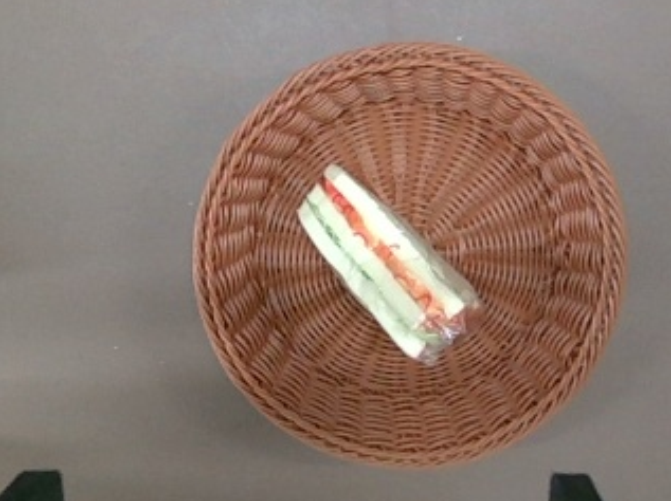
Prompt: To pick up the basket, how wide is it across?
Response: ~289 millimeters.

Prompt: For this image, determine the depth of the basket.
Response: ~590 millimeters.

